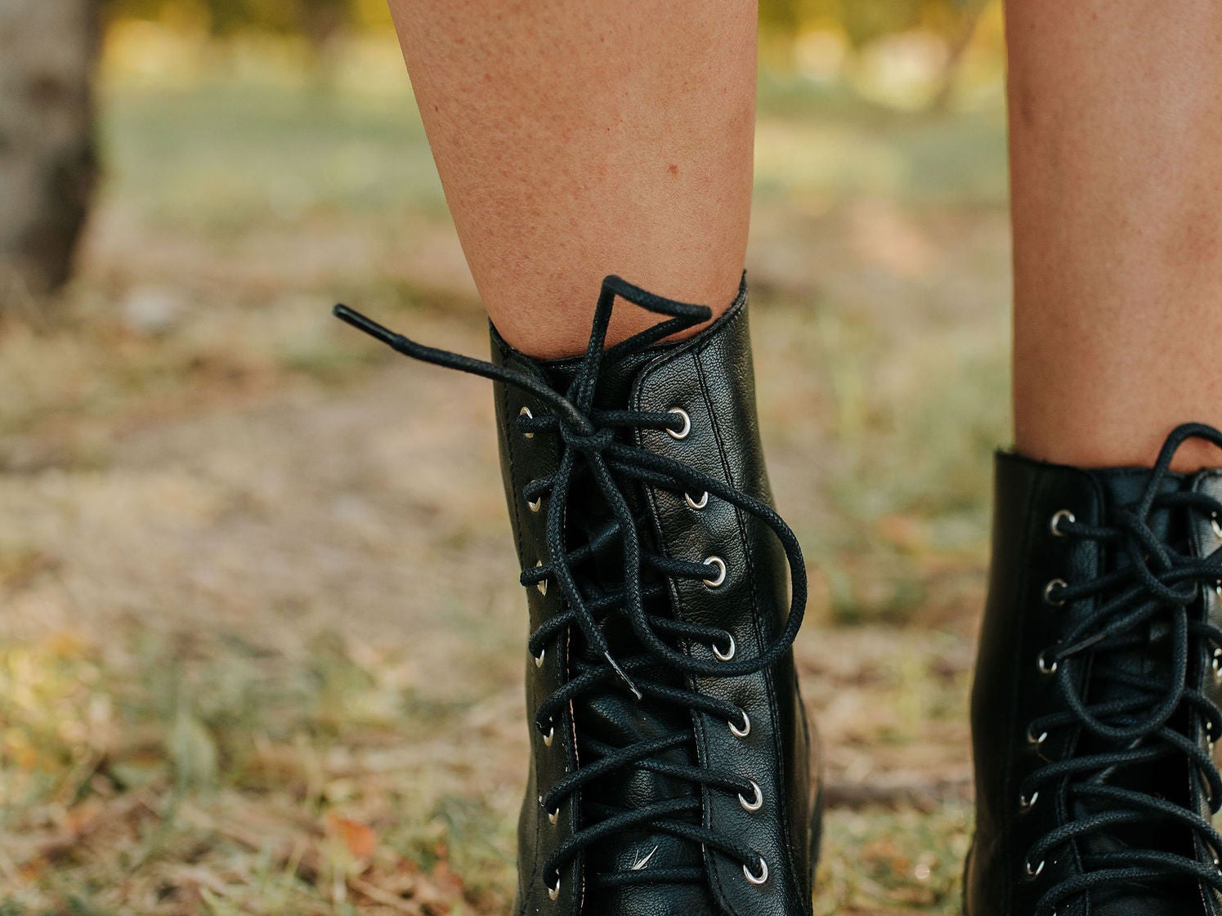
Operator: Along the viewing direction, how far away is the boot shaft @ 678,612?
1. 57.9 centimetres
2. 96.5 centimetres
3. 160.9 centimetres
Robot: 1
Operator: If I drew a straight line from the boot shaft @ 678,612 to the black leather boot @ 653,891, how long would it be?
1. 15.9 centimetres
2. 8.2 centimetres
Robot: 2
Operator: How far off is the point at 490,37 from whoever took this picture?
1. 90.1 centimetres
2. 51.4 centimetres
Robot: 2
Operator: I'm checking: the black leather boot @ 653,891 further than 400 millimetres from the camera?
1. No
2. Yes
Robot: 2
